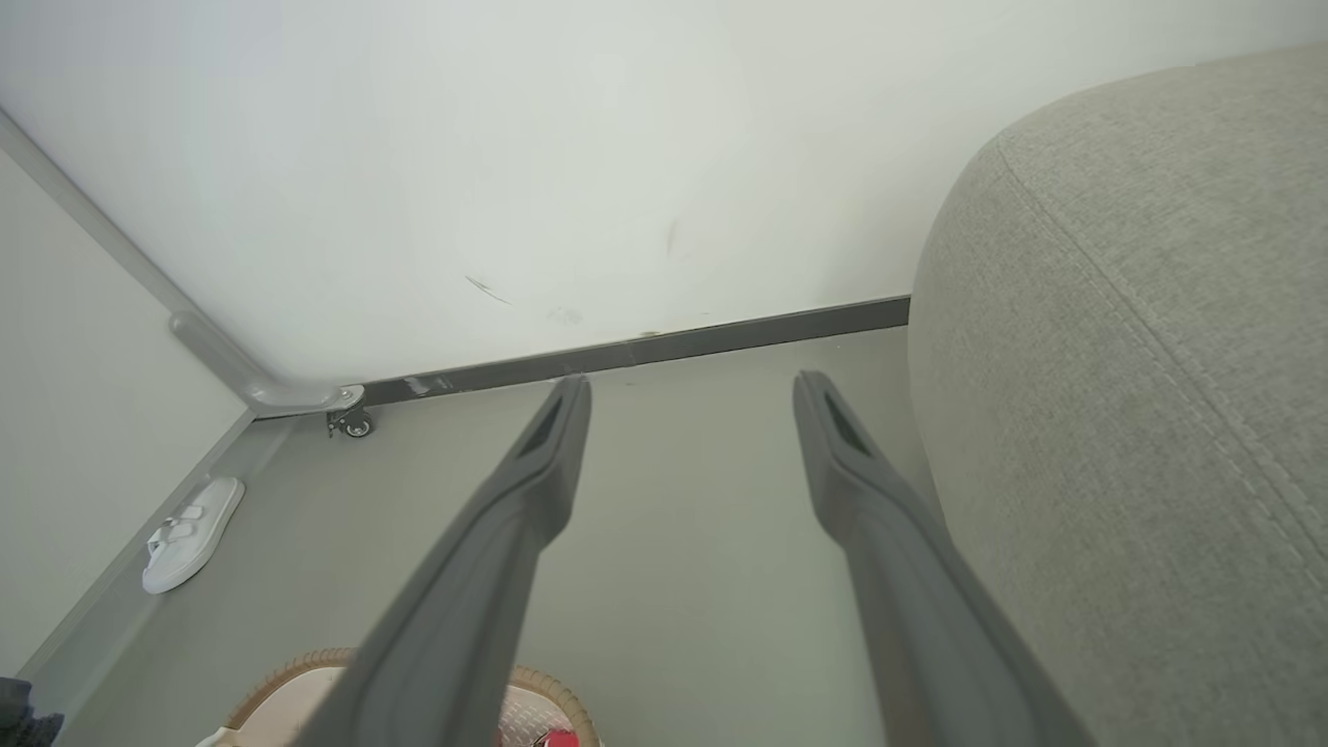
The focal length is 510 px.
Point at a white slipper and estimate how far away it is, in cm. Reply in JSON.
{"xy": [182, 543], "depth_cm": 67.7}
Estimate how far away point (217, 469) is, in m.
0.76
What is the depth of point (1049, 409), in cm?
19.8
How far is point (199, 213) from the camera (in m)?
0.62
